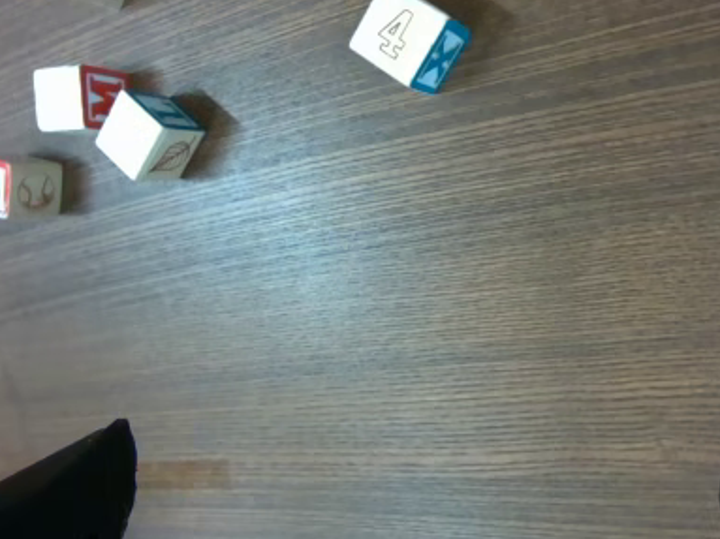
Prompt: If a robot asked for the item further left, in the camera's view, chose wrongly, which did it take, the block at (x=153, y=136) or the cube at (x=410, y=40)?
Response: the cube

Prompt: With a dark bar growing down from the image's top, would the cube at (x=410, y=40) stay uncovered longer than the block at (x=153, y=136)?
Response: no

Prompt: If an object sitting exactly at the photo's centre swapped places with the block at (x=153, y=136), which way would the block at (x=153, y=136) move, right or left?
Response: right

